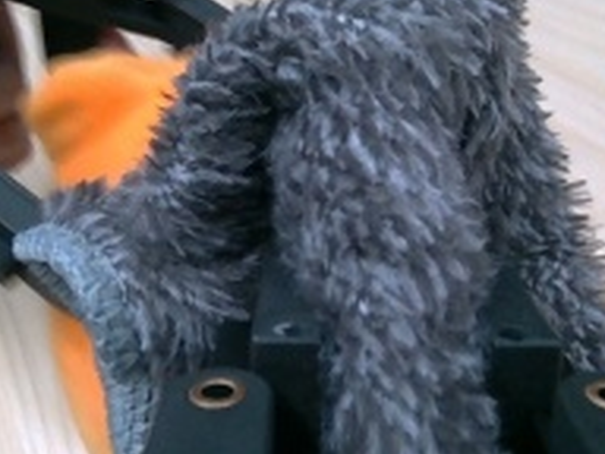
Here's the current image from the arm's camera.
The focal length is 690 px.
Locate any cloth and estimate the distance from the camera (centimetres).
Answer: 382,140, 8 centimeters
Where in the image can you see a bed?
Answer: This photo doesn't show any bed.
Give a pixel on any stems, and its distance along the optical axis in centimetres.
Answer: I don't see any stems in this image.
